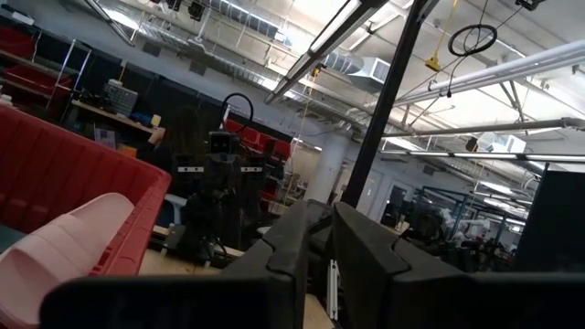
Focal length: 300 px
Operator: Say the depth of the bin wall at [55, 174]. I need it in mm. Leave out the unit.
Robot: 522
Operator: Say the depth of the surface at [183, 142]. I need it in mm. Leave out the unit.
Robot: 1772
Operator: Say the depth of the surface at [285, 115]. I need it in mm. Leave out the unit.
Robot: 5452
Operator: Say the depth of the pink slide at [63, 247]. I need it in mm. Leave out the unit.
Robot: 385
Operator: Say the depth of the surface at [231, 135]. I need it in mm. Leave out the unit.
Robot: 651
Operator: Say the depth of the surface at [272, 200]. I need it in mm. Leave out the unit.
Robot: 4619
